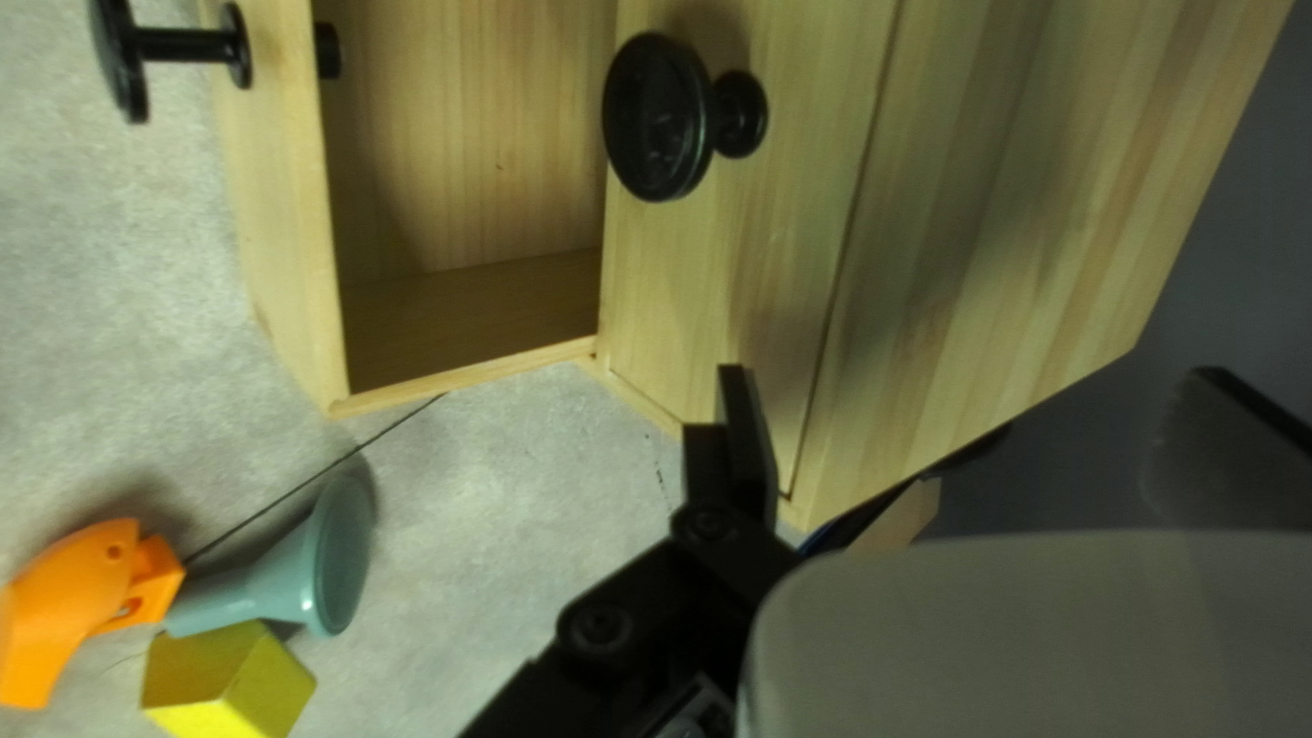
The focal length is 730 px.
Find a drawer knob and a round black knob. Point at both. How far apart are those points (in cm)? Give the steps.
Drawer knob: pixel (130, 44), depth: about 13.4 cm
Round black knob: pixel (676, 116), depth: about 14.3 cm
Gap across the image: about 10.1 cm
Depth gap = 14.3 - 13.4 = 0.9 cm
Distance = sqrt(gap across the image^2 + depth gap^2) = sqrt(10.1^2 + 0.9^2) = 10.1 cm
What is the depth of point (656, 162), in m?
0.150
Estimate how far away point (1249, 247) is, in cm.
44.6
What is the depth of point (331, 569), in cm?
24.1
